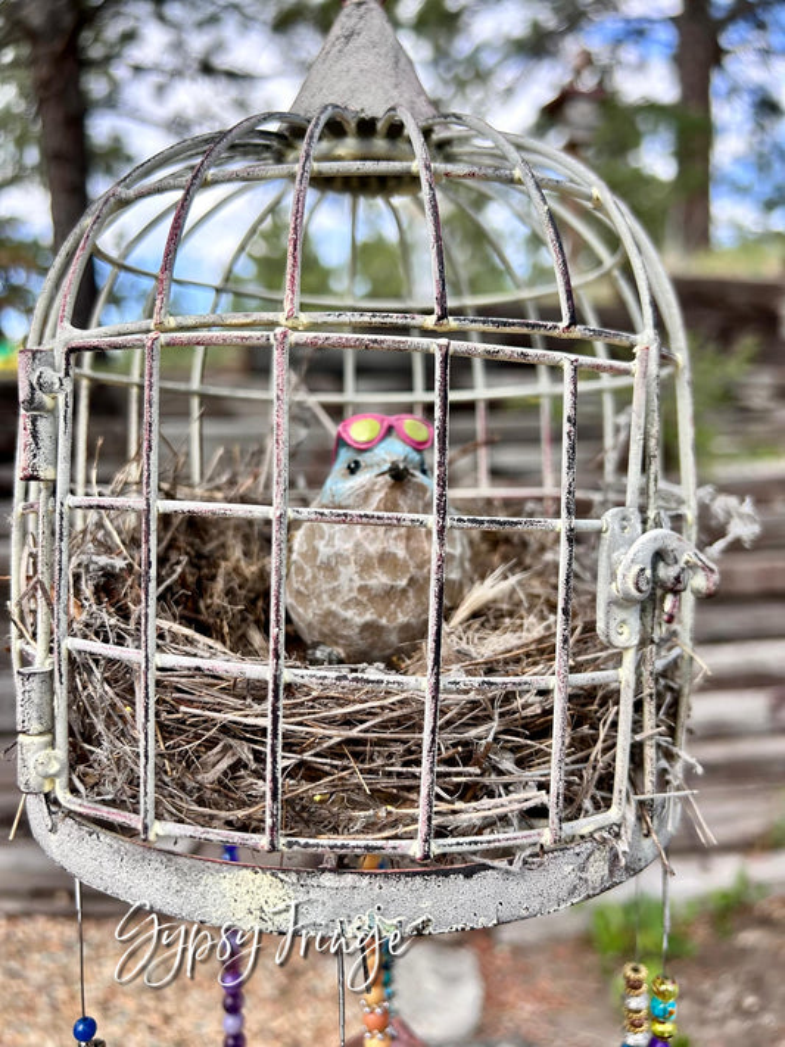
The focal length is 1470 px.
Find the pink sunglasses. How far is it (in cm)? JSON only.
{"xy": [380, 427], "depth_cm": 44.2}
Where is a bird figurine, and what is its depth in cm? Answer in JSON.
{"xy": [371, 558], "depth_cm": 41.2}
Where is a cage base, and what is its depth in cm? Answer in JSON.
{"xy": [342, 888], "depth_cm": 34.2}
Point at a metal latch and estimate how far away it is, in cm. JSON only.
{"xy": [642, 573], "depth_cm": 35.3}
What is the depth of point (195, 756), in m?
0.368
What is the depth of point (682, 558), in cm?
36.1
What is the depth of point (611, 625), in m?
0.358
